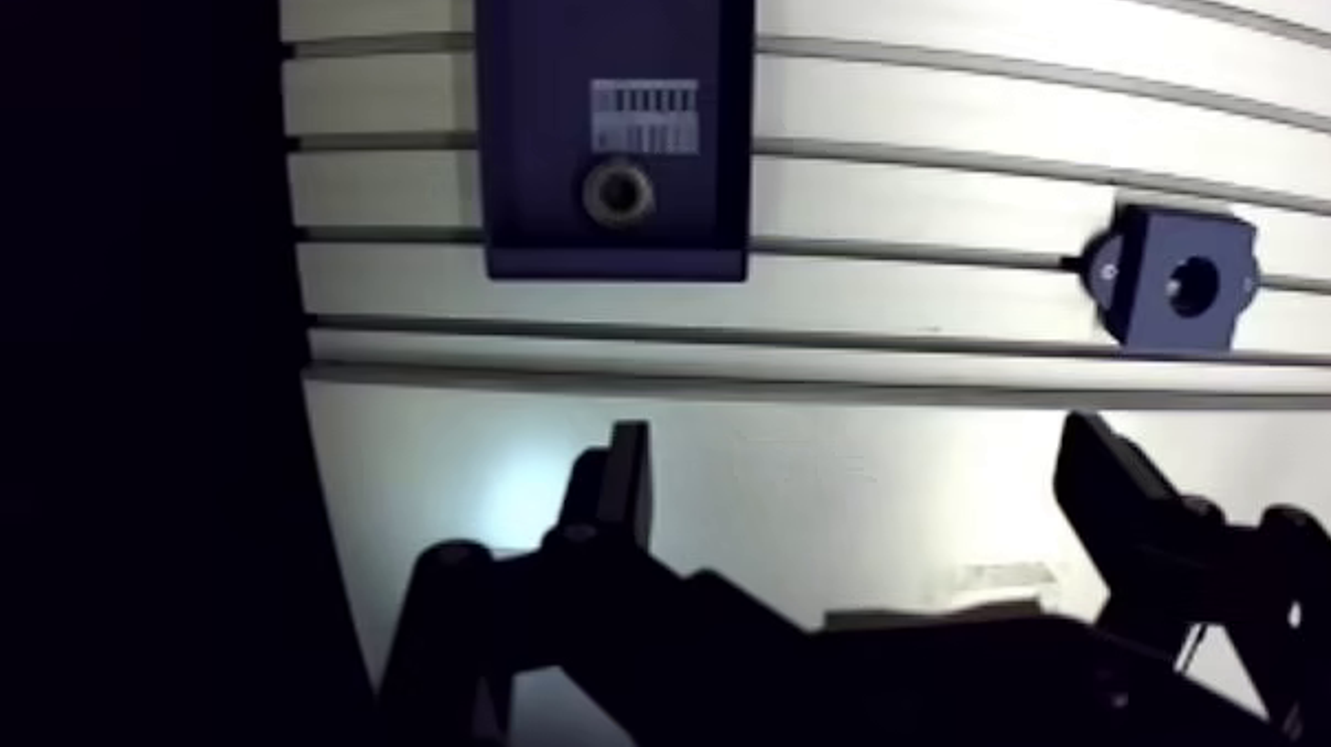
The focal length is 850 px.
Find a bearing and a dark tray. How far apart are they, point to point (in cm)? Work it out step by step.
Bearing: at (613, 195), depth ≈ 40.0 cm
Dark tray: at (532, 51), depth ≈ 37.7 cm
Offset in the image plane ≈ 7.7 cm
Depth offset = 40.0 − 37.7 = 2.3 cm
Total distance = √(offset in the image plane² + depth offset²) = √(7.7² + 2.3²) = 8.0 cm
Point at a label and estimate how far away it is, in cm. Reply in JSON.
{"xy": [648, 115], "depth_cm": 39.0}
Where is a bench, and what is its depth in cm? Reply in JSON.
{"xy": [926, 120], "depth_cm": 39.6}
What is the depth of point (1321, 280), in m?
0.43
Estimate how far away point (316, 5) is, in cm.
37.2
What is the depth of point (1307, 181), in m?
0.40
